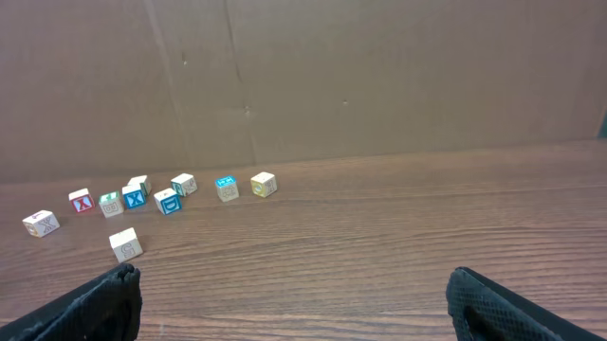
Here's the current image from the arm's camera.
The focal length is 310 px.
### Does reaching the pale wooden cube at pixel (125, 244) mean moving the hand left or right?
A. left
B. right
A. left

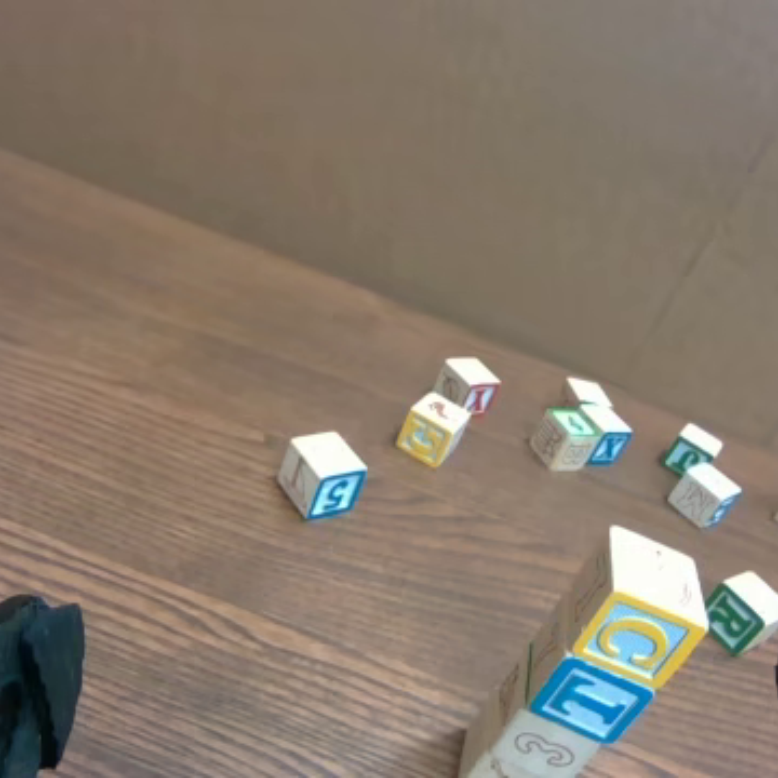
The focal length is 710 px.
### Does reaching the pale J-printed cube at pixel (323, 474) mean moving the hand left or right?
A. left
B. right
A. left

